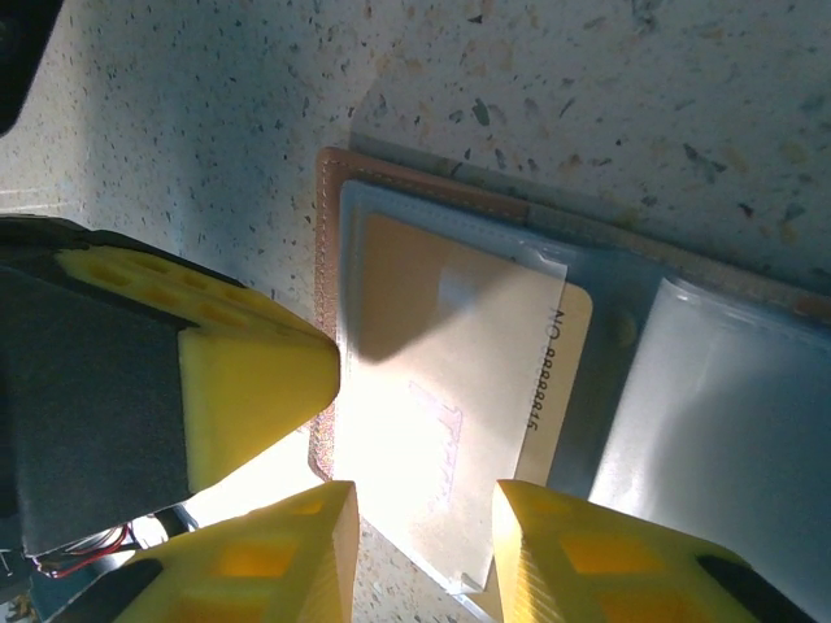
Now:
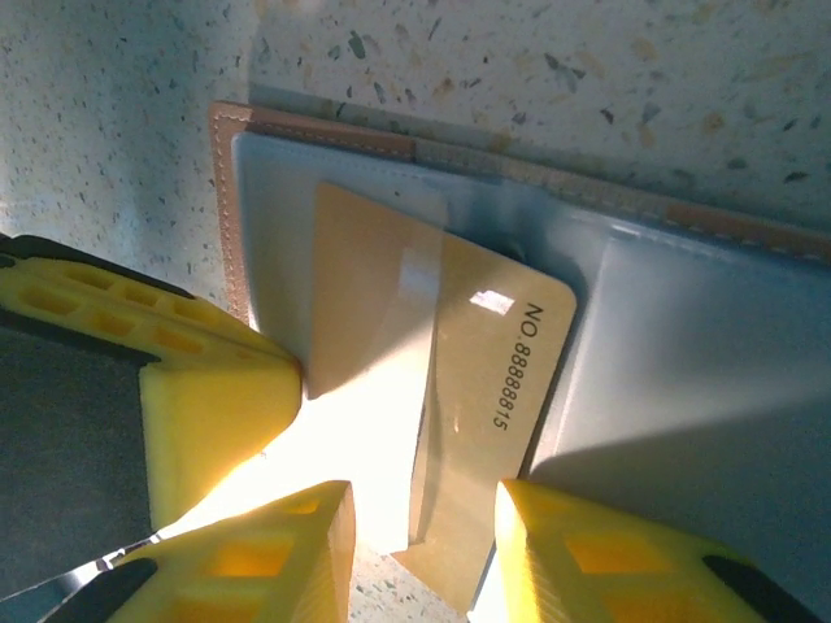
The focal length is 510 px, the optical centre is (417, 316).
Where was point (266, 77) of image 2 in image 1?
[380, 130]
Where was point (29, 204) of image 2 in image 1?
[112, 215]
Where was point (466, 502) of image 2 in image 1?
hidden
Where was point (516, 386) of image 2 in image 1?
moved
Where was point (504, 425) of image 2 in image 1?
moved
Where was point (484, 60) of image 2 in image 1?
[618, 142]
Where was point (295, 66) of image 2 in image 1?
[412, 124]
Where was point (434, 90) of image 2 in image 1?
[559, 163]
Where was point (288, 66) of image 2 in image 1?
[405, 123]
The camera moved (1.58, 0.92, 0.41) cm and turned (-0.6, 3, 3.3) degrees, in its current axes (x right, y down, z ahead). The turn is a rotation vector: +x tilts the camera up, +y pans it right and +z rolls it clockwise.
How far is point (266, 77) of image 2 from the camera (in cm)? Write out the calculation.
Match in image 1: (380, 130)
Lens distortion: small
Corrected for the turn = (380, 130) rotated by (0.6, -3, -3.3) degrees = (342, 126)
Shift in x = 342 - 266 = 76 px
Pixels from centre = 342 - 417 = -75 px
Depth = (focal length * move right - pixels from centre * move ahead) / shift = (510 * 1.58 - (-75) * 0.41) / 76 = (805.8 - (-30.75)) / 76 = 836.55 / 76 = 11.0 cm
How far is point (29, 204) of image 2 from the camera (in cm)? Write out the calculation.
Match in image 1: (112, 215)
Lens distortion: small
Corrected for the turn = (112, 215) rotated by (0.6, -3, -3.3) degrees = (68, 225)
Shift in x = 68 - 29 = 39 px
Pixels from centre = 68 - 417 = -349 px
Depth = (focal length * move right - pixels from centre * move ahead) / shift = (510 * 1.58 - (-349) * 0.41) / 39 = (805.8 - (-143.09)) / 39 = 948.89 / 39 = 24.3 cm
